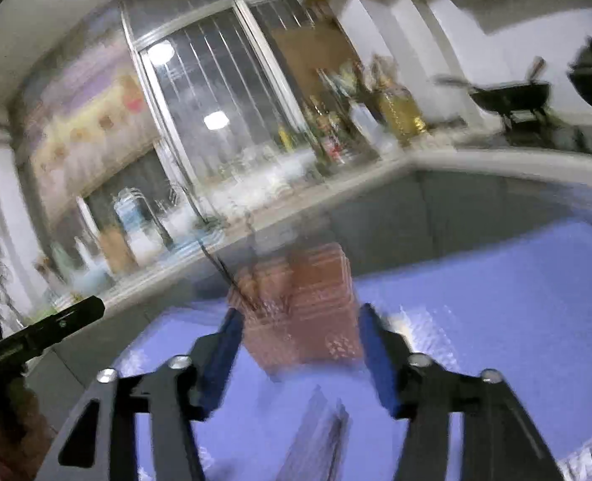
### Give me the depth of the spot at <265, 87>. (Unit: millimetres) Digits only.
1378

### Along the viewing direction, how far away is the spot at <291, 322> in millimetres? Digits only.
293

### If I'm looking through this camera, how far away is the spot at <462, 101> in millimetres? Digits only.
848

